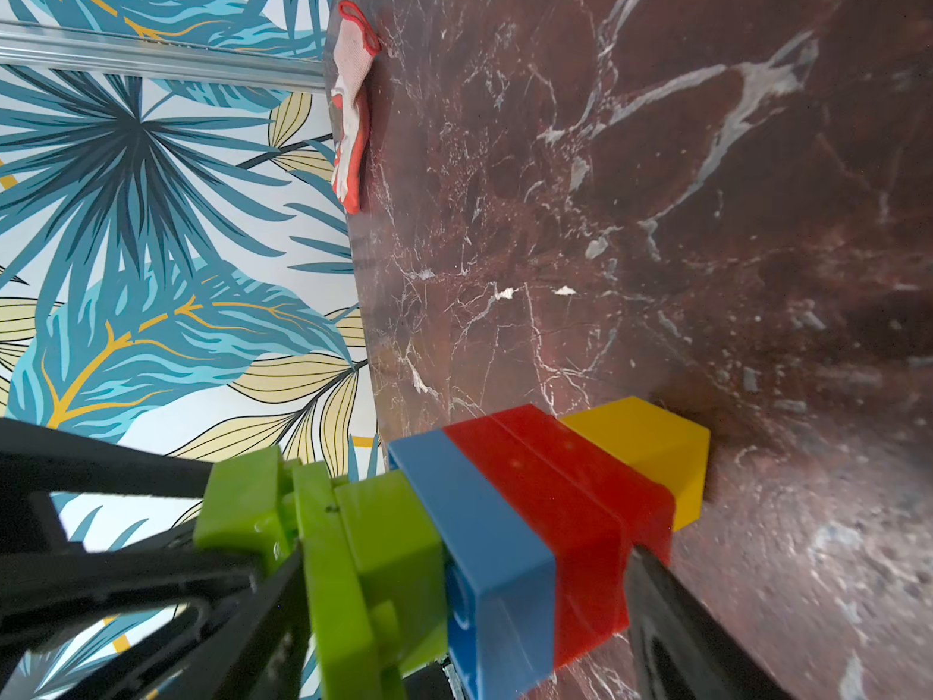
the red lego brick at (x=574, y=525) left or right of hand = right
